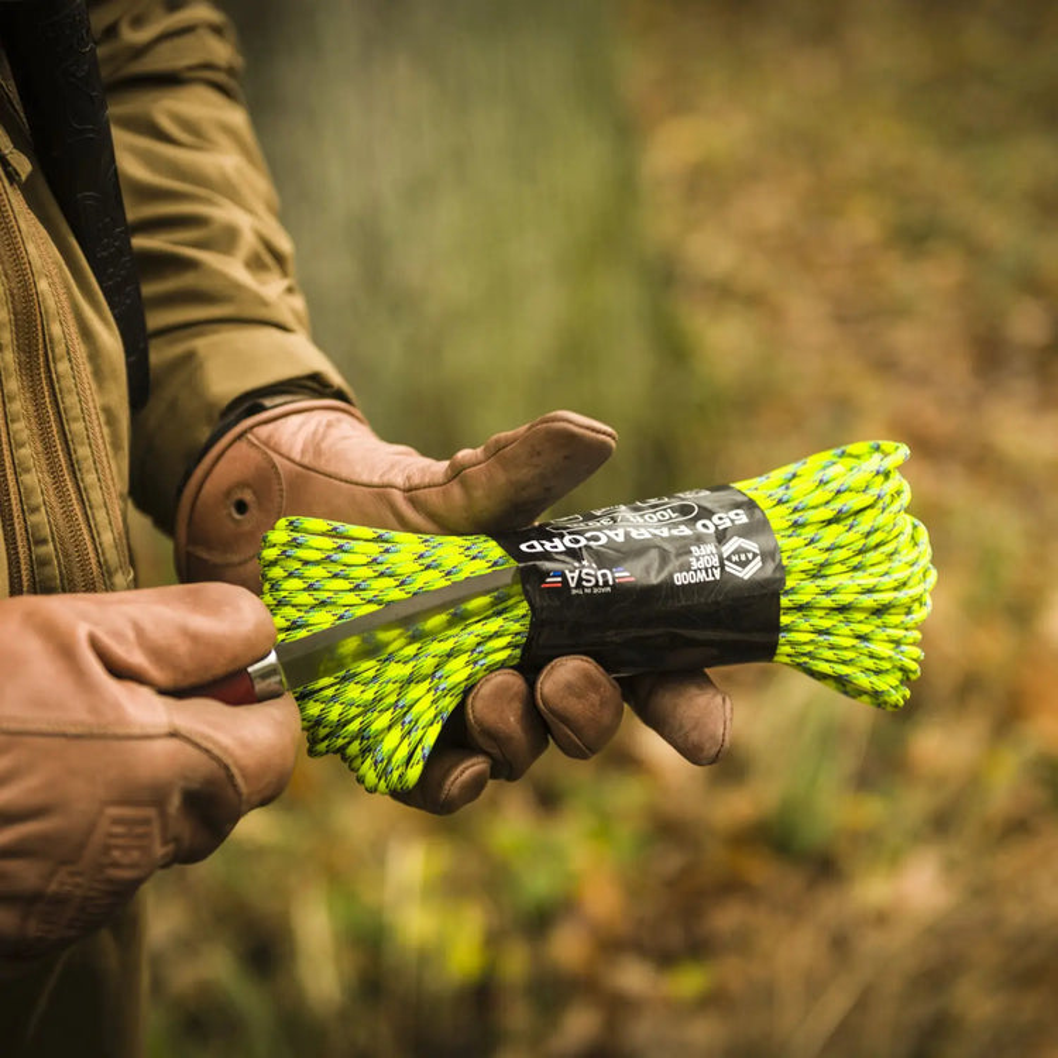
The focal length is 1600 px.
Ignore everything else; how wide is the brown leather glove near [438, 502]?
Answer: approx. 5.7 in
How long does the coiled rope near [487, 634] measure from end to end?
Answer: approx. 8.8 in
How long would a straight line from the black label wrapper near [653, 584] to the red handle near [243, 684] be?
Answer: approx. 5.5 in
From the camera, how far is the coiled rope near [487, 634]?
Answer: approx. 21.5 in
